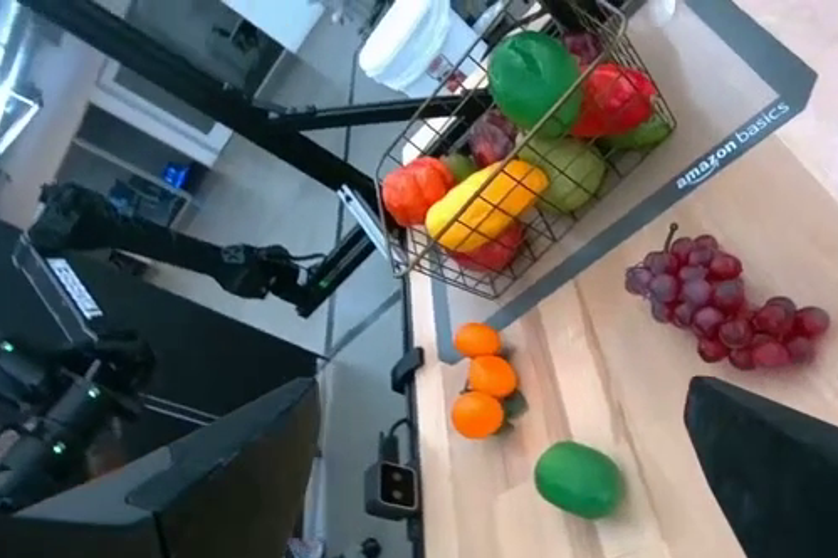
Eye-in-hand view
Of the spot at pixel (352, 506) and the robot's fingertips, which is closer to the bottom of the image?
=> The spot at pixel (352, 506) is closer to the bottom edge than the robot's fingertips.
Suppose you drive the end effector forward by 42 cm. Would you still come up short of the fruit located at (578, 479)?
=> No
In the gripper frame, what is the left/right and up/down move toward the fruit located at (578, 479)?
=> Move 7.5 cm to the right and 17.8 cm down.
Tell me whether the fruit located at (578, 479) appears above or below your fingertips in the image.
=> The fruit located at (578, 479) appears below the fingertips in the image.
